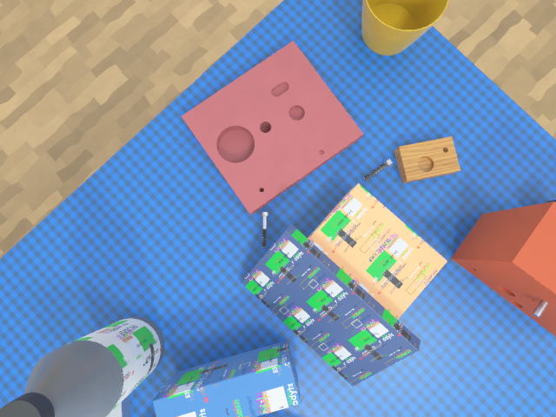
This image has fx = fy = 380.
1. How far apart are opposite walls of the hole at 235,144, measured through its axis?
0.04 m
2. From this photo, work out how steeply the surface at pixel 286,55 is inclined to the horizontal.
0 degrees
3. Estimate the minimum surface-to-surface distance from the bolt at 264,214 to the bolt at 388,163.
0.11 m
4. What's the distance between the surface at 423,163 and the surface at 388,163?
0.04 m
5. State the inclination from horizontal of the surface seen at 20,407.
0 degrees
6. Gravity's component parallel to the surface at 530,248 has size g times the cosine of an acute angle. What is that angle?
90 degrees
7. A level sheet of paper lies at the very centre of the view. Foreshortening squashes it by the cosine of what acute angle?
6 degrees
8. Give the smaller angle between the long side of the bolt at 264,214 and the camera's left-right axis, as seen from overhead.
89 degrees
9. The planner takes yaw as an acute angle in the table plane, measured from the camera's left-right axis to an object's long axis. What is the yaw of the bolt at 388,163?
34 degrees
